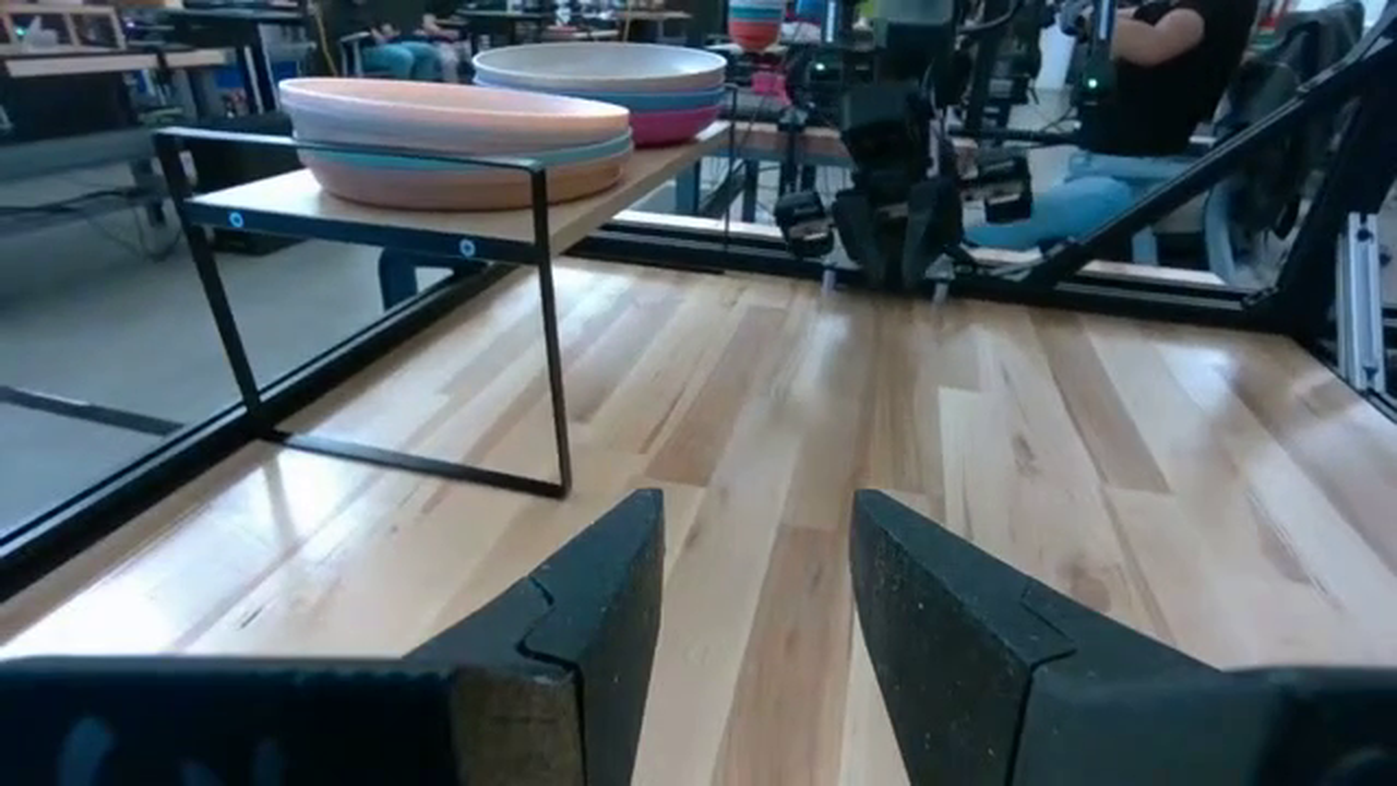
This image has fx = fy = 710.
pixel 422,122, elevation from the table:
7 inches
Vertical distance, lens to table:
9 inches
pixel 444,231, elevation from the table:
6 inches
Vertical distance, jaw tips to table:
7 inches
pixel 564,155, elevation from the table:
7 inches
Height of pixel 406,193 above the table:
6 inches
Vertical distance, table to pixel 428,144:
7 inches
